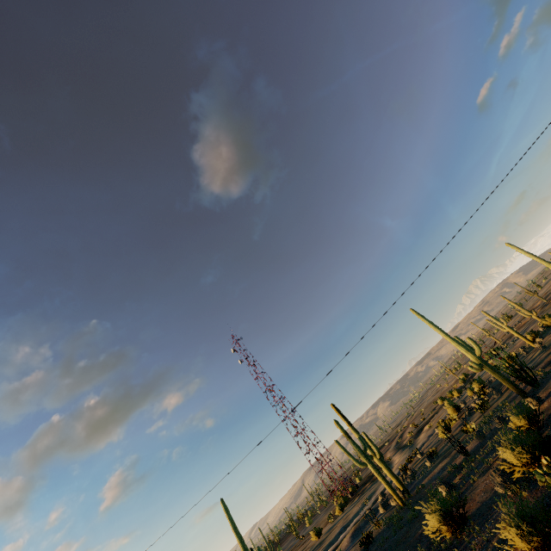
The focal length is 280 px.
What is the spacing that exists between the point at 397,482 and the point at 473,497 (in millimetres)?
13176

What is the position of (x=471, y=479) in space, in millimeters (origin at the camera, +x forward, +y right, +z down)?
(16672, 11853, 12322)

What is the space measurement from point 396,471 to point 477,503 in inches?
1497

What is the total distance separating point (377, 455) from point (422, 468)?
6.76 meters

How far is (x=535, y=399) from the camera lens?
59.9 ft

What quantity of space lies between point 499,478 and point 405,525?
11.1 meters

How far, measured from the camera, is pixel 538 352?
33.2 m

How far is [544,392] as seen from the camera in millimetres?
19797

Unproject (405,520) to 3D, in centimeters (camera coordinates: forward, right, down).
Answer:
(2047, 963, 1820)

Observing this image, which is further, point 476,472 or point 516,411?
point 476,472

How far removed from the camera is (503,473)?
1248cm

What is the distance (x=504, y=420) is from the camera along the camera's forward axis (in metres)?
20.3

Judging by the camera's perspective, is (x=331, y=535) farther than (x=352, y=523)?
Yes

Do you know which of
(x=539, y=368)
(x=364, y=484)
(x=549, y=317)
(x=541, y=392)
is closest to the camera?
(x=541, y=392)

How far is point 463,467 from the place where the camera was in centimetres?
1981

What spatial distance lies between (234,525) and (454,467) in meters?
18.3

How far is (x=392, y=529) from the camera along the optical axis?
829 inches

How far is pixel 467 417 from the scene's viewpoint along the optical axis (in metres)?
33.6

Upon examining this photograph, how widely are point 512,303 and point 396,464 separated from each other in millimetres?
36607

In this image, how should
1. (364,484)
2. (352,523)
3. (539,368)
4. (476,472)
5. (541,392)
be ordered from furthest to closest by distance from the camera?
(364,484), (352,523), (539,368), (541,392), (476,472)

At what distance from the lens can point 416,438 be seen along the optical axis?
65.8 metres

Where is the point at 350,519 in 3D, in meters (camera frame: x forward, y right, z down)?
(41.84, 11.44, 37.07)

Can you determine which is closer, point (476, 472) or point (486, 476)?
point (486, 476)
